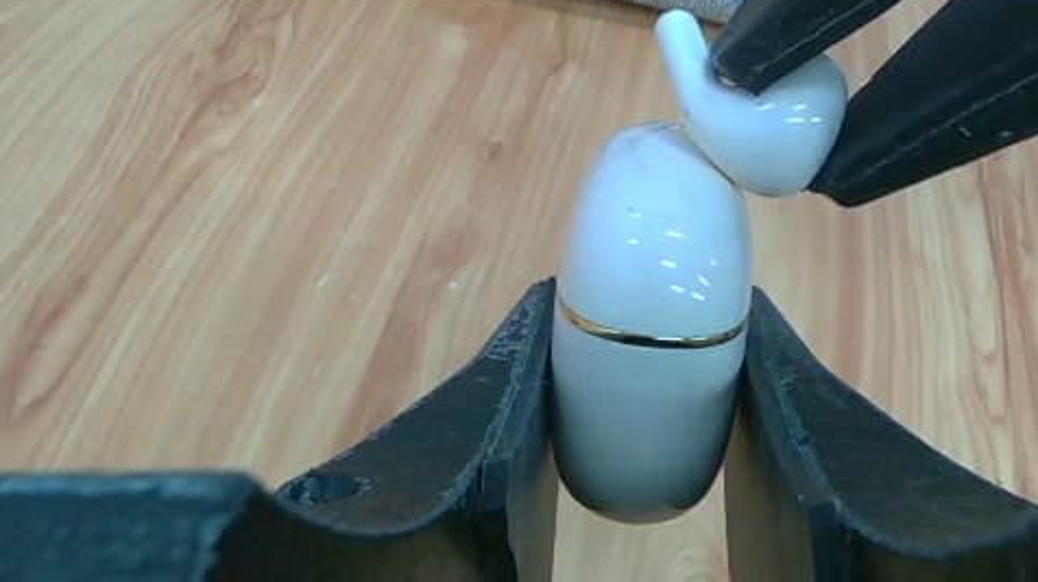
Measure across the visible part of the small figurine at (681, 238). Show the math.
True size ≈ 5.0 cm
Edge pixels: (586, 506), (735, 87)
Apparent size = √((735 - 586)² + (506 - 87)²) = 445 px
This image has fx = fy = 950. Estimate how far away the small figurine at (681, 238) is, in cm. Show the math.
Distance = focal length × true size / apparent size = 950 × 5.0 / 445 = 10.7 cm
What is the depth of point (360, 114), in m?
0.353
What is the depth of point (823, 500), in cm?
7.2
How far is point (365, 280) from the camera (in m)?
0.303
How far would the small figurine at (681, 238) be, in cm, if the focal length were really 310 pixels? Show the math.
Distance = focal length × true size / apparent size = 310 × 5.0 / 445 = 3.5 cm
